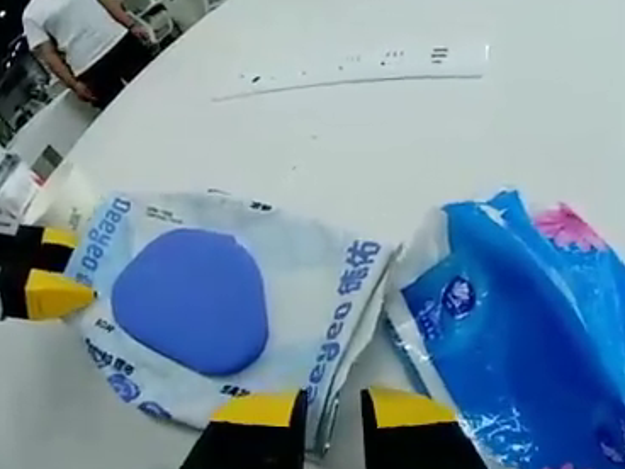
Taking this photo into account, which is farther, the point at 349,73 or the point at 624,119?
the point at 349,73

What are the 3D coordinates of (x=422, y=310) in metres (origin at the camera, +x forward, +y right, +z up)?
(0.142, 0.045, -0.031)

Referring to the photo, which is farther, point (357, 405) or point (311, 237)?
point (311, 237)

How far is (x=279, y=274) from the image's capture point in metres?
0.19

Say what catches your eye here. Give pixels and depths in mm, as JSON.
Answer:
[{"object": "wipes pack", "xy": [211, 308], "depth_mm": 189}]

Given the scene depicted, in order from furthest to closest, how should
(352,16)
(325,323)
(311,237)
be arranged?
(352,16), (311,237), (325,323)

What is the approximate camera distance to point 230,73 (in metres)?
0.43

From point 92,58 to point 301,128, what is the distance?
1.74 meters

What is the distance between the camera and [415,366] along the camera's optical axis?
136 millimetres

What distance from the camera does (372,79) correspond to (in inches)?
11.30

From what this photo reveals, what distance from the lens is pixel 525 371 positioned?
10.2cm

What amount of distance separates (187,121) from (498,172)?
344mm

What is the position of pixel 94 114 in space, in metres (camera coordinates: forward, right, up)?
(1.768, -1.299, 0.700)

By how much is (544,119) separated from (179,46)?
30.61 inches

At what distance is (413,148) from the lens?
0.22 metres

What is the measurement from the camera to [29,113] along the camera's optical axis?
12.432 feet

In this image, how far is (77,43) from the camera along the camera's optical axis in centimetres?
130.4

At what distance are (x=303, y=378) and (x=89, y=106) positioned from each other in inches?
87.00
